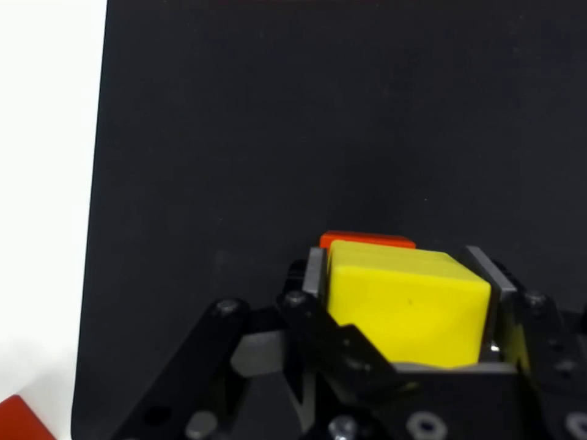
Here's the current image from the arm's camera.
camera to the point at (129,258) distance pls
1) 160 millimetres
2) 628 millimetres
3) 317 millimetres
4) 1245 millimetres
3)
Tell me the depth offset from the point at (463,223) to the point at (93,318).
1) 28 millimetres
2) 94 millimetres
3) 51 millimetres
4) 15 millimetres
3)
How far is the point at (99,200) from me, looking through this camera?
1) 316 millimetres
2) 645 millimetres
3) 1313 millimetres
1)
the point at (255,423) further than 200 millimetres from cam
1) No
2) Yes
2)
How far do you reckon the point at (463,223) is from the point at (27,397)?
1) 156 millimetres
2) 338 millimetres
2)
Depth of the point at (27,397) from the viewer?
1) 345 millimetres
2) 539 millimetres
1)
